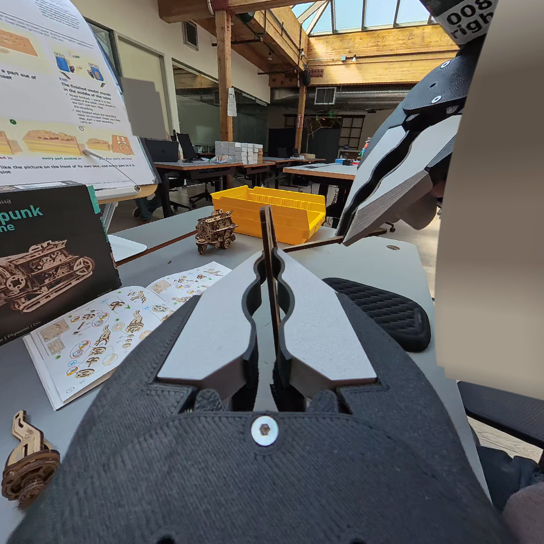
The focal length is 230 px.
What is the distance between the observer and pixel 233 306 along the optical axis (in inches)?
3.52

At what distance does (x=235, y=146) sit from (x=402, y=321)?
3.44m

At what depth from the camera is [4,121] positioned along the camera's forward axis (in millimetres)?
316

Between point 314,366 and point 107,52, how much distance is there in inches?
219.97

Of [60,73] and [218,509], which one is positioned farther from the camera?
[60,73]

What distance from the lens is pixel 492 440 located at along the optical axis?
0.90 meters

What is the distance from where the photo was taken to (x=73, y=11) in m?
0.40

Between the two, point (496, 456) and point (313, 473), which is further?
point (496, 456)

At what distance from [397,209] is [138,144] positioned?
0.54m

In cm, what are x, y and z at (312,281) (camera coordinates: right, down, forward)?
(1.8, 0.4, 10.4)

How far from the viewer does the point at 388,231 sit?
126.24 inches

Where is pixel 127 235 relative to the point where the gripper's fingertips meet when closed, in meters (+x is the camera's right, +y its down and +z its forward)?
(-0.380, -0.082, 0.450)

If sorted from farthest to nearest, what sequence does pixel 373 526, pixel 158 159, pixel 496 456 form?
pixel 158 159 → pixel 496 456 → pixel 373 526

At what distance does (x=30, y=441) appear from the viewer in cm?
17.8

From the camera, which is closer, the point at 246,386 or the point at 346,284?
the point at 246,386

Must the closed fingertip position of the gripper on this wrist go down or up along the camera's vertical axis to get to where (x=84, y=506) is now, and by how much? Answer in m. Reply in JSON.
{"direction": "down", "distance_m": 0.056}

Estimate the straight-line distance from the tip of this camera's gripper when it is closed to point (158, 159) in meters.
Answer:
2.84

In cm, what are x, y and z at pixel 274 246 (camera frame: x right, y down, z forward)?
(0.2, -1.5, 13.4)

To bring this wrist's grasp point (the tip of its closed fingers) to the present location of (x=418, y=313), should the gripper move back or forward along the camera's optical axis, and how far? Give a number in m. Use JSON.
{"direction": "forward", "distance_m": 0.203}

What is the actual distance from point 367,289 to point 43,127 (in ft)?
1.91

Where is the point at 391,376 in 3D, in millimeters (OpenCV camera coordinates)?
(34, 30, 65)

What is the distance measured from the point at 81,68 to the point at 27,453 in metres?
0.56

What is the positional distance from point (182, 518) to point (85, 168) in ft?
1.70

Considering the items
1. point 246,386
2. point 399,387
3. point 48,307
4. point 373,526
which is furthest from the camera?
point 48,307

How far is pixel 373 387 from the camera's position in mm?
62

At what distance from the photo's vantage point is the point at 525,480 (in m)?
0.30

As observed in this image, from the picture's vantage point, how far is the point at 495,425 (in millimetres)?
355
